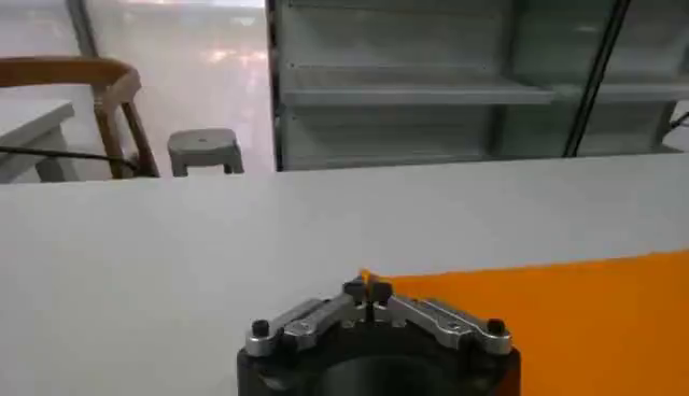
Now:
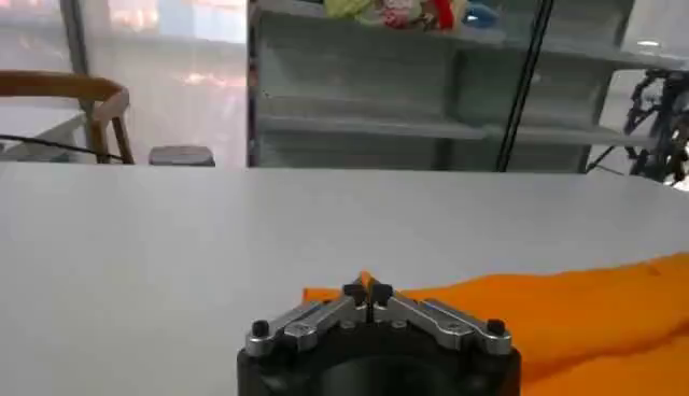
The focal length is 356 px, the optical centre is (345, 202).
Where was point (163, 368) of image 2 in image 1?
out of view
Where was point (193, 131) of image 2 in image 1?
[214, 112]
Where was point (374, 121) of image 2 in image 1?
[420, 88]
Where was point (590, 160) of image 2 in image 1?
[673, 118]
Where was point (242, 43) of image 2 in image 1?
[261, 6]
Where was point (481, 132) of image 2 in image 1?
[549, 95]
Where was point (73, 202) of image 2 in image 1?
out of view
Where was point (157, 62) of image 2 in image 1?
[169, 36]
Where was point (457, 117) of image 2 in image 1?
[515, 78]
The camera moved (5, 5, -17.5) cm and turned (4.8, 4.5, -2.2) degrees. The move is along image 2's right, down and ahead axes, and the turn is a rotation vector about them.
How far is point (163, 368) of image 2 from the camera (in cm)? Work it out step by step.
Same point in image 1: out of view, so can't triangulate
Depth by eye ~ 21.5 cm
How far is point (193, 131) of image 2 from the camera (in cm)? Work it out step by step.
Same point in image 1: (214, 112)
Lens distortion: small
With the camera's turn undone = (214, 112) rotated by (-4.8, -4.5, 2.2) degrees = (187, 135)
Parallax in x = 187 - 193 = -6 px, too small to triangulate
Depth by eye ~ 170.1 cm
